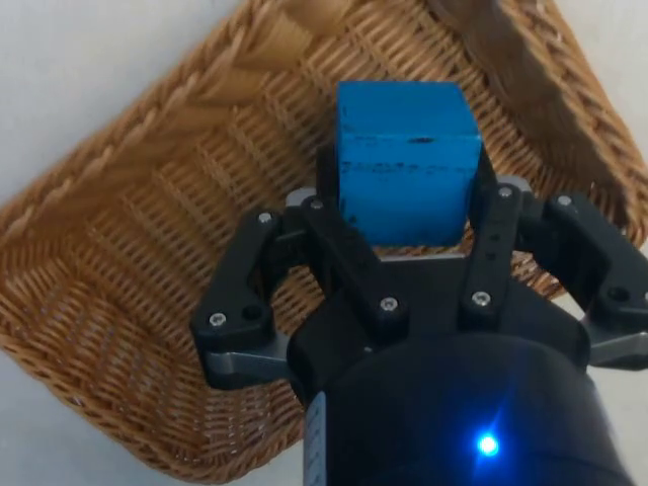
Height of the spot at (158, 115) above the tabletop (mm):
61
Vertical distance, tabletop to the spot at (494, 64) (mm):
29
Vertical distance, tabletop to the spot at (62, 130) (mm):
0
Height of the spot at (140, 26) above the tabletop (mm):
0
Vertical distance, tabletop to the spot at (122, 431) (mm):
66
